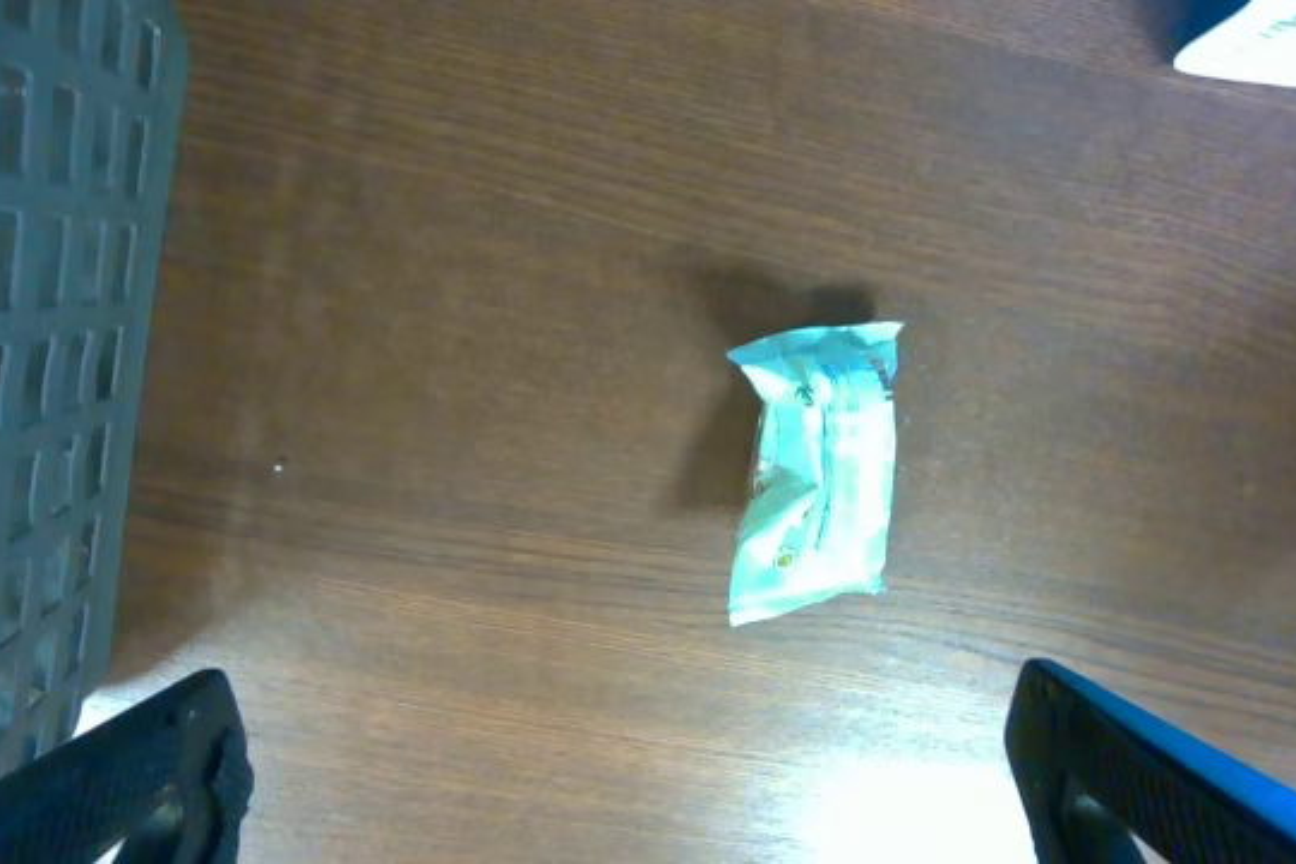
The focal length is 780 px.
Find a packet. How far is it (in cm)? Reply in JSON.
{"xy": [817, 370], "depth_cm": 29.7}
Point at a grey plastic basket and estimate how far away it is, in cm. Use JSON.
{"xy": [18, 87], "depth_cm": 21.0}
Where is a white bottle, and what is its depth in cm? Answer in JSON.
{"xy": [1287, 44], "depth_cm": 29.4}
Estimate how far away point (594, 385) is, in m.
0.342
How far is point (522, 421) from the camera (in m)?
0.344
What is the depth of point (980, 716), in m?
0.379
